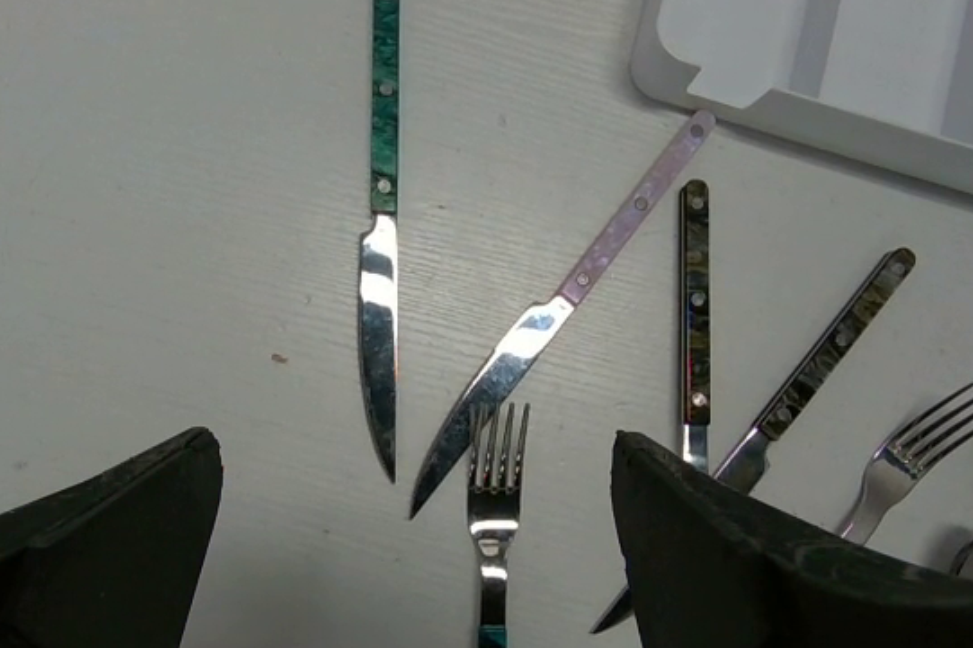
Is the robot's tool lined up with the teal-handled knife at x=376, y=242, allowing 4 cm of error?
No

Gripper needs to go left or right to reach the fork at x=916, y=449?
Right

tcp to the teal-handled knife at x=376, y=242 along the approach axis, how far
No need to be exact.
~17 cm

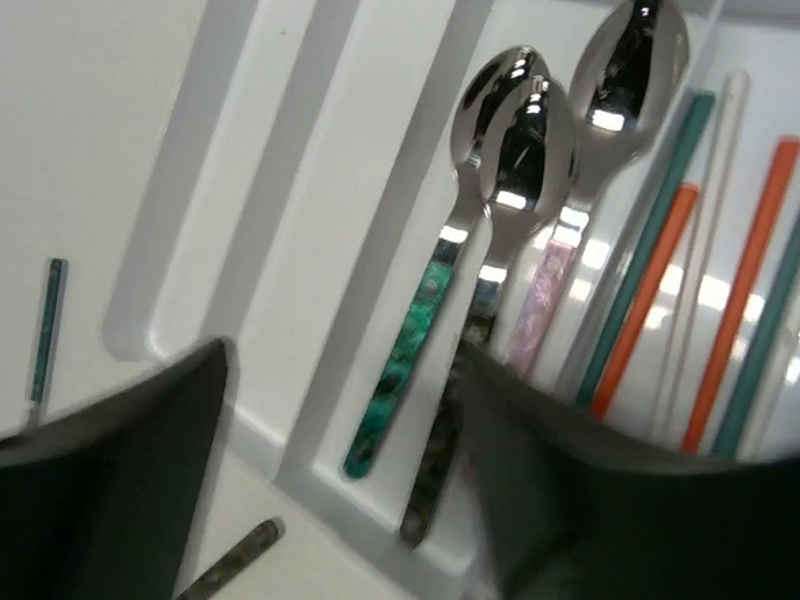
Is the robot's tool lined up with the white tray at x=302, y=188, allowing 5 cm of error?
No

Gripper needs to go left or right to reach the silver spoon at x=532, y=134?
Right

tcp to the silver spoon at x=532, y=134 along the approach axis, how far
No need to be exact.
~10 cm

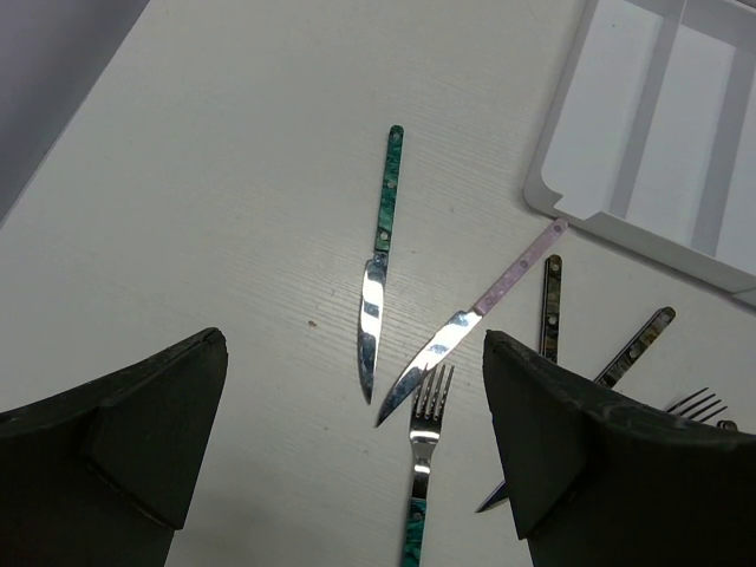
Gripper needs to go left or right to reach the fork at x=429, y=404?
Right

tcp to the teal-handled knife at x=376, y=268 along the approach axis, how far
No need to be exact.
~17 cm

